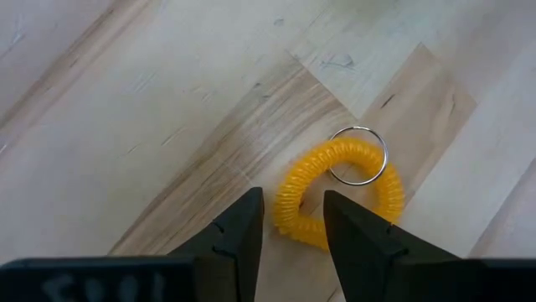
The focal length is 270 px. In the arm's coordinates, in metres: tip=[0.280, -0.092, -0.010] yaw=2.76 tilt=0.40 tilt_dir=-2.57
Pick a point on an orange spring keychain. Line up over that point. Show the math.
Orange spring keychain: at (343, 149)
Spot straight below the gripper: (295, 200)
Gap right in the image ≈ 0.013 m
Gap up in the image ≈ 0.020 m
Image right, in the arm's axes = (cos(yaw), sin(yaw)) = (cos(2.76), sin(2.76)) = (-0.928, 0.372)
Image up, in the arm's axes = (-sin(yaw), cos(yaw)) = (-0.372, -0.928)
Move = gap right × image right + gap up × image up = 0.013 × (-0.928, 0.372) + 0.020 × (-0.372, -0.928) = (-0.020, -0.014) m
New position = tip + move = (0.280, -0.092) + (-0.020, -0.014) = (0.260, -0.106) m
Length of the move = √((-0.020)² + (-0.014)²) = 0.024 m
Lined up to begin with (within 0.02 m)? 0.024 ≥ 0.02, so no
